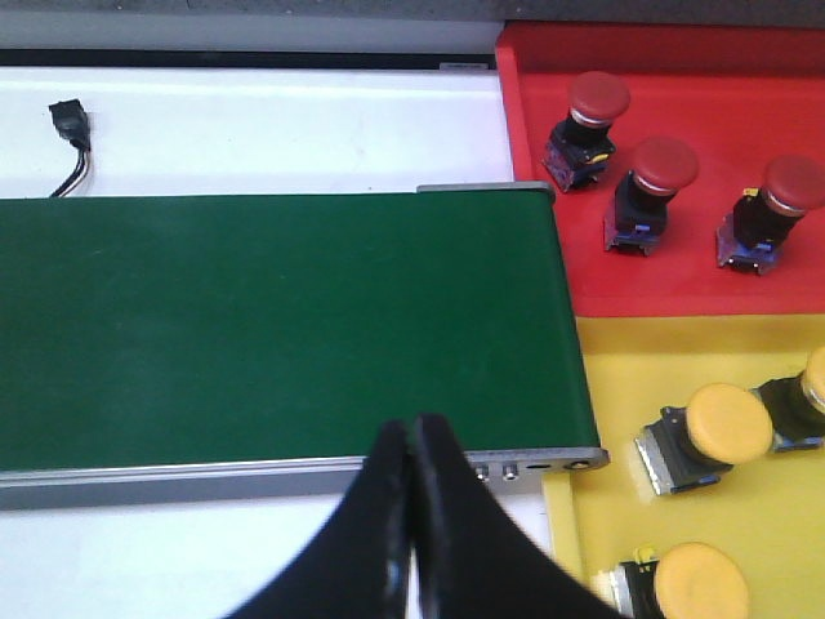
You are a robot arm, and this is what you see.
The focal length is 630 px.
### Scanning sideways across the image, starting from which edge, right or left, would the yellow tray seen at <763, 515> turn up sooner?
right

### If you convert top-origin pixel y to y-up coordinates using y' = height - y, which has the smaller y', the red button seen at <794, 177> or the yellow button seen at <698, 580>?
the yellow button

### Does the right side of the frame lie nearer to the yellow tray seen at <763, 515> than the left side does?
yes

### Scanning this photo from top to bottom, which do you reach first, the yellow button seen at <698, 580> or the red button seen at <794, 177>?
the red button

